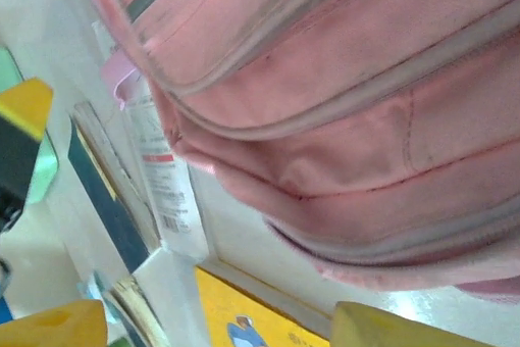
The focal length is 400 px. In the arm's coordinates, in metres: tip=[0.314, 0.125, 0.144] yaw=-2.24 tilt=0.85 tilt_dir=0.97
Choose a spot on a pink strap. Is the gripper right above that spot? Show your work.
Pink strap: at (118, 68)
Spot straight below the gripper: (372, 212)
Error right in the image ≈ -0.246 m
Error up in the image ≈ -0.006 m (measured parallel to the ground, though from here the point appears above the landing spot)
Image right, in the arm's axes = (cos(yaw), sin(yaw)) = (cos(-2.24), sin(-2.24)) = (-0.620, -0.784)
Image up, in the arm's axes = (-sin(yaw), cos(yaw)) = (0.784, -0.620)
Move = error right · image right + error up · image up = -0.246 · (-0.620, -0.784) + (-0.006) · (0.784, -0.620) = (0.148, 0.197) m
Goal = tip + move = (0.314, 0.125) + (0.148, 0.197) = (0.462, 0.322) m
Distance to move = √(0.148² + 0.197²) = 0.246 m
Lined up (within 0.02 m)? 0.246 ≥ 0.02, so no
